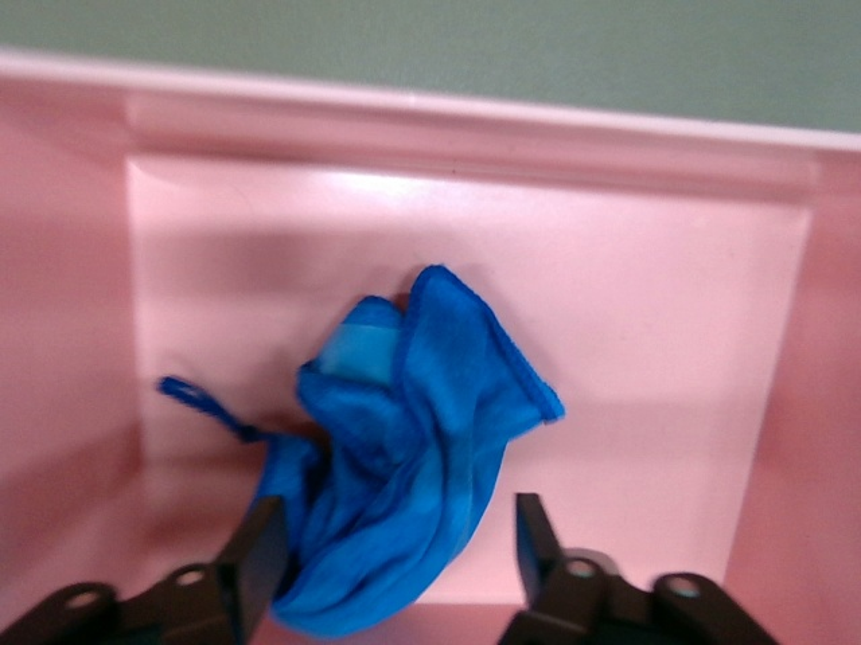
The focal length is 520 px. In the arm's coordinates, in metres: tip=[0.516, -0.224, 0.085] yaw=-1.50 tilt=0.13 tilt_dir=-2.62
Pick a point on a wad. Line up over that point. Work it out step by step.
Wad: pixel (419, 430)
Where the gripper would land: (398, 433)
Gap right in the image ≈ 0.008 m
Gap up in the image ≈ 0.001 m
Image right, in the arm's axes = (cos(yaw), sin(yaw)) = (cos(-1.50), sin(-1.50)) = (0.071, -0.997)
Image up, in the arm's axes = (-sin(yaw), cos(yaw)) = (0.997, 0.071)
Move = gap right × image right + gap up × image up = 0.008 × (0.071, -0.997) + 0.001 × (0.997, 0.071) = (0.002, -0.008) m
Target = tip + move = (0.516, -0.224) + (0.002, -0.008) = (0.518, -0.232) m
Distance to move = √(0.002² + (-0.008)²) = 0.008 m
Already lined up (within 0.02 m)? 0.008 < 0.02, so yes
